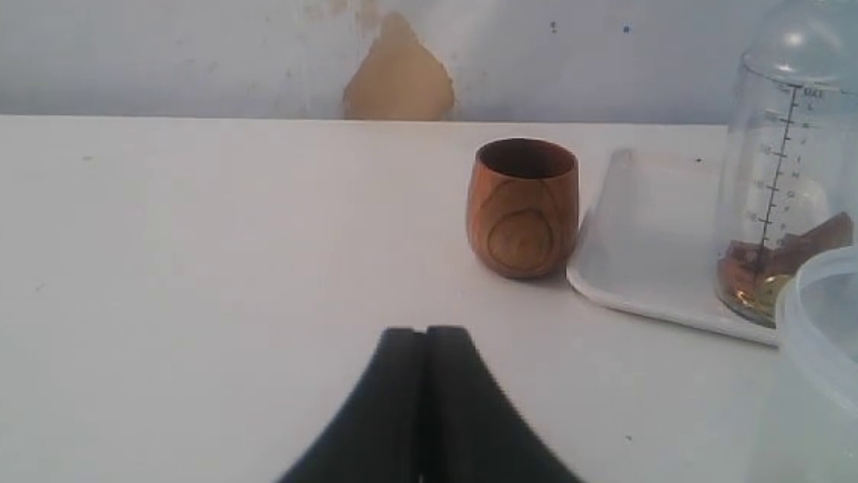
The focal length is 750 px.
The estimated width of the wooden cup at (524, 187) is 60 mm.
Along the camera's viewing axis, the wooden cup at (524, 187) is 396 mm out.
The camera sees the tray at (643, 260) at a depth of 441 mm.
